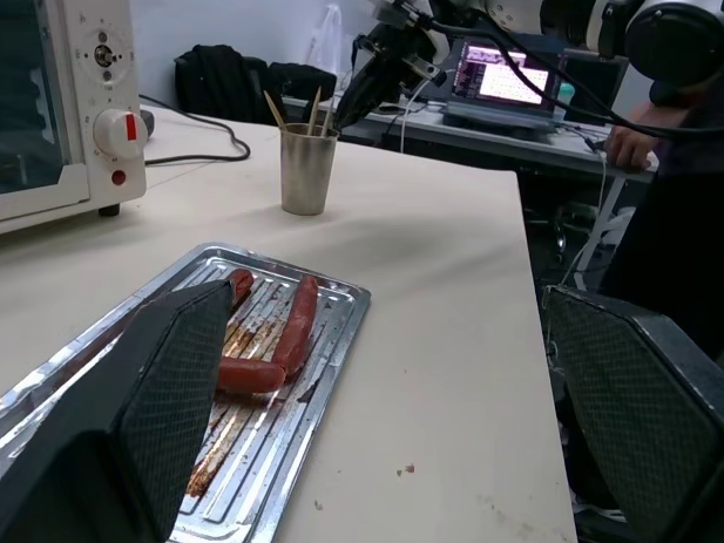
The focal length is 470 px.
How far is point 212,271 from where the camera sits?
34.6cm

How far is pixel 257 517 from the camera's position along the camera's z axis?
181mm

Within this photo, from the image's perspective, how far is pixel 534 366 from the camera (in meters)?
0.310

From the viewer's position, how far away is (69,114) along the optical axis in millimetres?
336

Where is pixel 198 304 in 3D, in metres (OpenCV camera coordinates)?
(-0.029, 0.006, 0.081)

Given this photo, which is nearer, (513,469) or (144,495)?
(144,495)

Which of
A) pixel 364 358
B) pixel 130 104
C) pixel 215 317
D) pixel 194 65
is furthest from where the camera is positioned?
pixel 194 65

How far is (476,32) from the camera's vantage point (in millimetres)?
400

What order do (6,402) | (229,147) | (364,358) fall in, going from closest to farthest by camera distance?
(6,402) < (364,358) < (229,147)

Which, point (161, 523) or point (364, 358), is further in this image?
point (364, 358)

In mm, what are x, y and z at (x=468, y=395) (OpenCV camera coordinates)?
(62, 73, 271)

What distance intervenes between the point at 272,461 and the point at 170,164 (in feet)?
1.531

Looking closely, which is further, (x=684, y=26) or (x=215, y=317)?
(x=684, y=26)

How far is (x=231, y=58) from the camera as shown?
1.092m

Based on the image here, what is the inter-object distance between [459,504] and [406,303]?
0.551 ft

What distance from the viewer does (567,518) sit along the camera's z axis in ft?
0.689

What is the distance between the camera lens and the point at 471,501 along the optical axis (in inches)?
8.26

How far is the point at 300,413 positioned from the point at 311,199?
0.291m

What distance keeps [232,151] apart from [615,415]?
2.134 feet

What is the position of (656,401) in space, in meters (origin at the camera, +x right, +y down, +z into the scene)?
(0.043, 0.019, 0.067)

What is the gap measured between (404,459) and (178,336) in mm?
179

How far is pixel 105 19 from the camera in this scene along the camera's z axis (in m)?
0.337

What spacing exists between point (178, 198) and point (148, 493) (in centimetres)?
45.7
